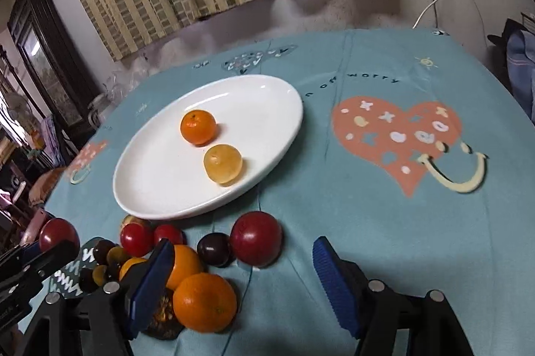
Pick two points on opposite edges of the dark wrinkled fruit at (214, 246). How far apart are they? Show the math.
Physical size ≈ 2.6 cm
Endpoints: (214, 232), (214, 266)
Size in the image = 266 - 232 = 34 px
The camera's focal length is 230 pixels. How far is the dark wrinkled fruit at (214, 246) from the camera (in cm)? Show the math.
Depth = focal length · physical size / size in the image = 230 · 2.6 / 34 = 17.6 cm
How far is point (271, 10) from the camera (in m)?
0.76
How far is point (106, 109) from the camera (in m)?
0.88
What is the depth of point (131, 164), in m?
0.30
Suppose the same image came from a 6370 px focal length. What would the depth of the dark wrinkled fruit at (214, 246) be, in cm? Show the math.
Depth = focal length · physical size / size in the image = 6370 · 2.6 / 34 = 487.1 cm
